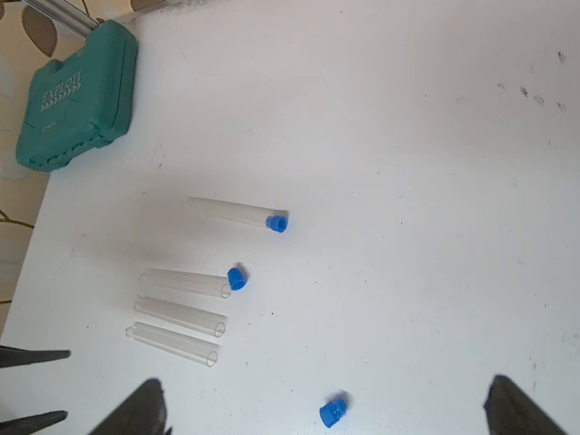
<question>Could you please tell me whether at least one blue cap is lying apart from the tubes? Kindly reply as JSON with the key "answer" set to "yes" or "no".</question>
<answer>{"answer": "yes"}</answer>
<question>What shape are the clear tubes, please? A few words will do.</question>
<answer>Long, thin cylinders</answer>
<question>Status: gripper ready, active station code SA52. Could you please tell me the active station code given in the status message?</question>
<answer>The active station code is SA52.</answer>
<question>How far into the scene is the teal plastic case at 76,103, counting from the camera?</question>
<answer>61.0cm</answer>
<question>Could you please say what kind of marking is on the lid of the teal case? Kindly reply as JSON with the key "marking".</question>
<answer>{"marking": "raised lettering"}</answer>
<question>In terms of distance to the camera, which is greater: pixel 335,295 or pixel 236,285?</question>
<answer>Pixel 236,285</answer>
